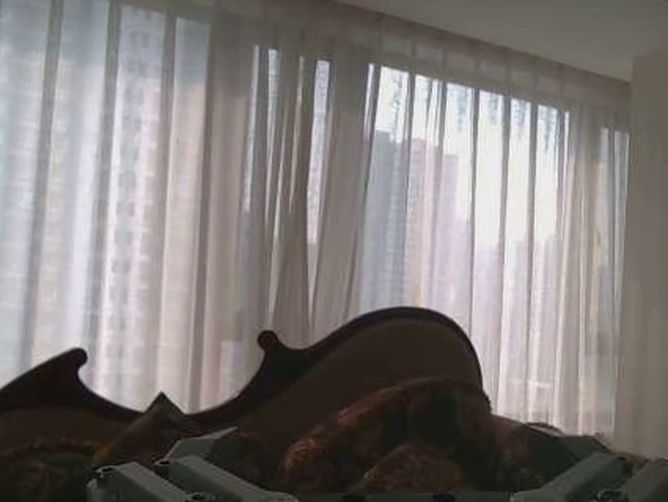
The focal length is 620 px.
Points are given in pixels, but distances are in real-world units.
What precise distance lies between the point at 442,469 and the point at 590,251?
196.8 centimetres

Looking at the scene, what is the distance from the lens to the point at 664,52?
2549mm

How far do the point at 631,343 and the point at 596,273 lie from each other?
0.739m

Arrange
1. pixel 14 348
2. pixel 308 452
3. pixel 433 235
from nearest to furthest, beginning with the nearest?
pixel 308 452, pixel 14 348, pixel 433 235

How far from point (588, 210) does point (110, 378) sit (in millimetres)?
2445

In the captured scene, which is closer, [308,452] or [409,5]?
[308,452]

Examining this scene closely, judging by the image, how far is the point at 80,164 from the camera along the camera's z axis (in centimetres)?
230.0

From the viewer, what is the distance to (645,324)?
2.476 metres

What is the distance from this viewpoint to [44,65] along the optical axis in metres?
2.278

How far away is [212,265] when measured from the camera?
245.6 cm

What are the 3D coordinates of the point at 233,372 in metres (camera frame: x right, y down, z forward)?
(-0.401, 0.484, 2.457)

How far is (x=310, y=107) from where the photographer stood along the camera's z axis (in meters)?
2.658

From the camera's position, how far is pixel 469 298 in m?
2.899

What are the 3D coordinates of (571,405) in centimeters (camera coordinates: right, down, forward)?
(122.1, 79.1, 309.5)

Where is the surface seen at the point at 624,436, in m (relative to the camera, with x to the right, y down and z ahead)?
(1.220, 0.777, 2.503)

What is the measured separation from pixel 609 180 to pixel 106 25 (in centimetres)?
251.8

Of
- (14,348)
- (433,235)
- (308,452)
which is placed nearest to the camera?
(308,452)

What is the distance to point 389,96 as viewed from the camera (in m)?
2.824

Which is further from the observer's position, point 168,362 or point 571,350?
point 571,350

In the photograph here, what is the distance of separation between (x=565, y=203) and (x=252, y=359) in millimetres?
1788

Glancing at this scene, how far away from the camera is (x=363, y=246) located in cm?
272.8

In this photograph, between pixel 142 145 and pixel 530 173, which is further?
pixel 530 173

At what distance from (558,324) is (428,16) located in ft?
5.274
